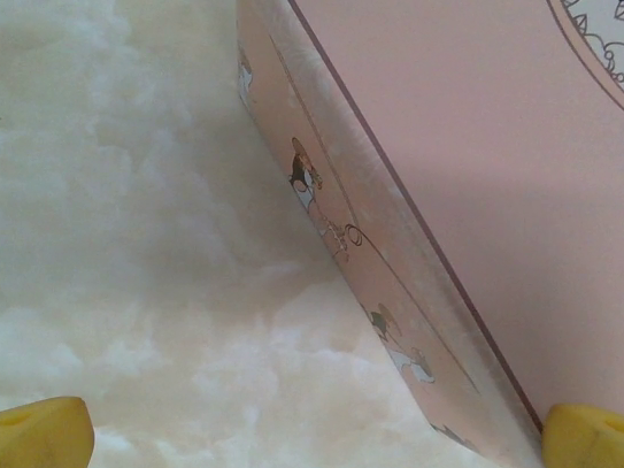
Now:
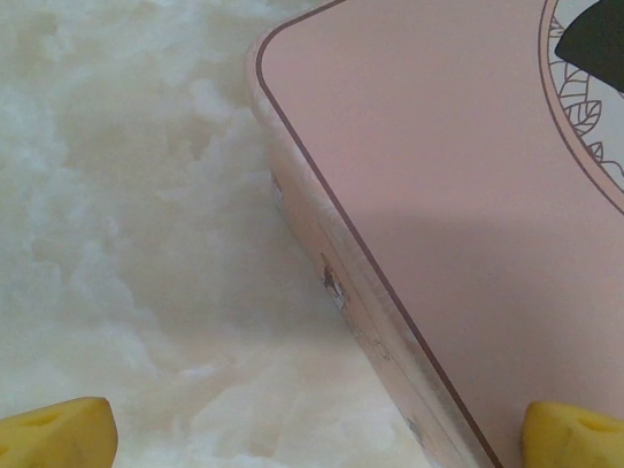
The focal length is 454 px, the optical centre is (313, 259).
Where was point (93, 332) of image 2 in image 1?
[169, 224]
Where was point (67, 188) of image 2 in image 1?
[132, 69]
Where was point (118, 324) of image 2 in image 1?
[196, 217]
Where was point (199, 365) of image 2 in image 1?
[280, 262]
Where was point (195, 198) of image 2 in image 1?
hidden
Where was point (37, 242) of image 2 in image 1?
[101, 125]
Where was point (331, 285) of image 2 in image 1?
hidden
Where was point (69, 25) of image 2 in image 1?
out of view
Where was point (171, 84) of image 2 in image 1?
out of view
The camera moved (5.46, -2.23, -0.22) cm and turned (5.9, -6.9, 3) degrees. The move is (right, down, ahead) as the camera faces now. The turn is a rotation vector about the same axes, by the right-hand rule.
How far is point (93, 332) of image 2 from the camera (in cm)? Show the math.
In image 1: (169, 224)
Lens distortion: small
Without the rotation = (169, 224) rotated by (-5.9, 6.9, -3) degrees = (227, 277)
Disparity in x = 227 − 93 = 134 px
Pixels from centre = 227 − 313 = -86 px
Depth = (focal length × move right − pixels from centre × move ahead) ÷ disparity = (454 × 5.46 − (-86) × (-0.22)) ÷ 134 = (2478.84 − 18.92) ÷ 134 = 2459.92 ÷ 134 = 18.4 cm
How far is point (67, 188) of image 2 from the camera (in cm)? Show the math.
In image 1: (132, 69)
Lens distortion: small
Without the rotation = (132, 69) rotated by (-5.9, 6.9, -3) degrees = (190, 136)
Disparity in x = 190 − 67 = 123 px
Pixels from centre = 190 − 313 = -123 px
Depth = (focal length × move right − pixels from centre × move ahead) ÷ disparity = (454 × 5.46 − (-123) × (-0.22)) ÷ 123 = (2478.84 − 27.06) ÷ 123 = 2451.78 ÷ 123 = 19.9 cm
